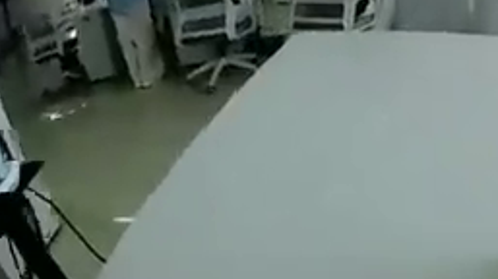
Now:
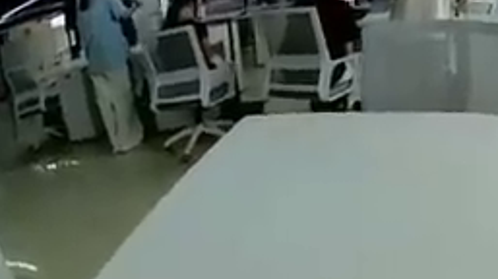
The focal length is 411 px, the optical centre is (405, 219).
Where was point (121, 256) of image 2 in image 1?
[213, 128]
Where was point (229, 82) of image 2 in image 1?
[252, 17]
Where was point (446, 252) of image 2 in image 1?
[483, 121]
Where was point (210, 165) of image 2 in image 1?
[276, 67]
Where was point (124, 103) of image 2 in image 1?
[146, 40]
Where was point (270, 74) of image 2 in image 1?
[294, 8]
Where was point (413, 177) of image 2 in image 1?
[452, 75]
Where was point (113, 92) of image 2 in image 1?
[134, 29]
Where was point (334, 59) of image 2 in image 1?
out of view
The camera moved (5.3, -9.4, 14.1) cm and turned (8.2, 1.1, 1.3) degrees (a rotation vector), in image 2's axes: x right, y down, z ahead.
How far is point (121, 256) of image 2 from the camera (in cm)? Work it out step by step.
Same point in image 1: (213, 128)
Lens distortion: too large to triangulate
Depth ~ 41.0 cm
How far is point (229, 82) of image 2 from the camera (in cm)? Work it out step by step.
Same point in image 1: (252, 17)
Lens distortion: too large to triangulate
Depth ~ 269.5 cm
